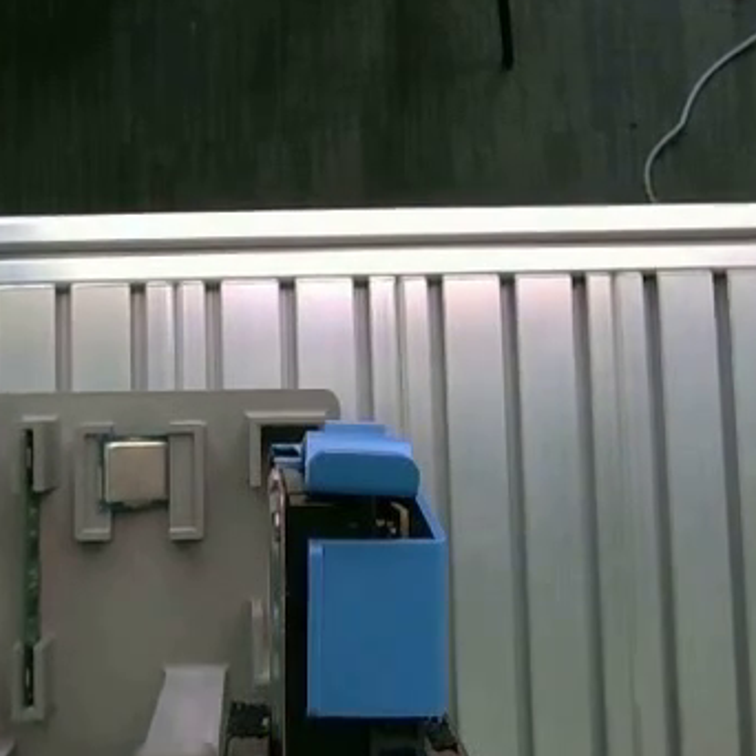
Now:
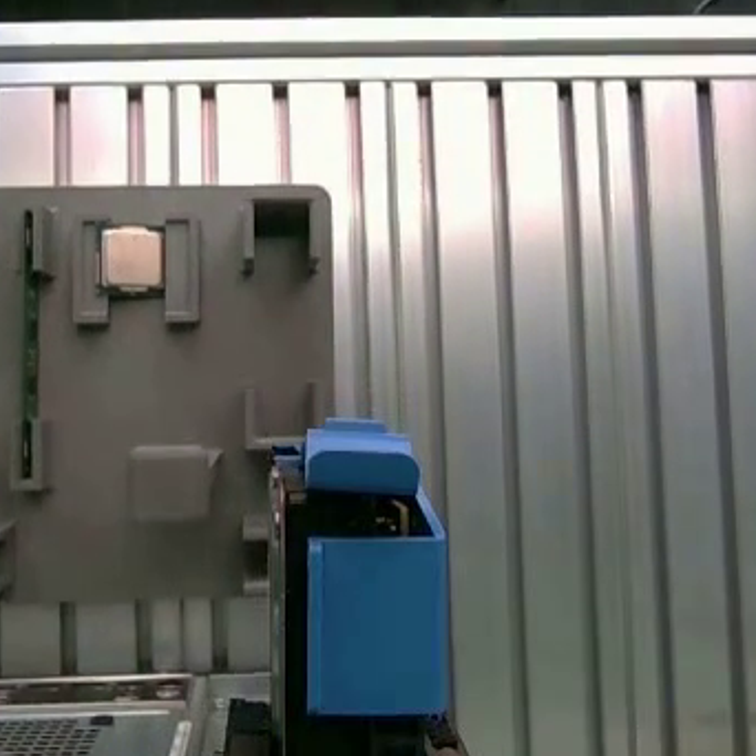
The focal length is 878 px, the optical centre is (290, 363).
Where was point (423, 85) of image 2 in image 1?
[433, 278]
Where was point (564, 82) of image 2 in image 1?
[578, 275]
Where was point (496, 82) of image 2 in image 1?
[509, 275]
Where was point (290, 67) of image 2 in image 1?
[297, 261]
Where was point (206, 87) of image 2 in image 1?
[211, 284]
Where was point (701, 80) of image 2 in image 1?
[718, 271]
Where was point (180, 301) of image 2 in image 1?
[184, 516]
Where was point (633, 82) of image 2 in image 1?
[649, 274]
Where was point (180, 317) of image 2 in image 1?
[184, 533]
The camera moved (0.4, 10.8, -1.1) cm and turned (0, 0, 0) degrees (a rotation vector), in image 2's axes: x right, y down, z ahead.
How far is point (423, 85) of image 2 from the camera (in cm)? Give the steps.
In image 1: (433, 278)
Lens distortion: small
Corrected for the turn = (433, 278) rotated by (0, 0, 0) degrees = (433, 278)
Disparity in y = 278 - 85 = 193 px
Pixels from centre = 278 - 363 = -85 px
Depth = (focal length * move down - pixels from centre * move ahead) / disparity = (878 * 10.8 - (-85) * (-1.1)) / 193 = (9482.4 - 93.5) / 193 = 9388.9 / 193 = 48.6 cm
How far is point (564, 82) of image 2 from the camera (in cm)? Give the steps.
In image 1: (578, 275)
Lens distortion: small
Corrected for the turn = (578, 275) rotated by (0, 0, 0) degrees = (578, 275)
Disparity in y = 275 - 82 = 193 px
Pixels from centre = 275 - 363 = -88 px
Depth = (focal length * move down - pixels from centre * move ahead) / disparity = (878 * 10.8 - (-88) * (-1.1)) / 193 = (9482.4 - 96.8) / 193 = 9385.6 / 193 = 48.6 cm
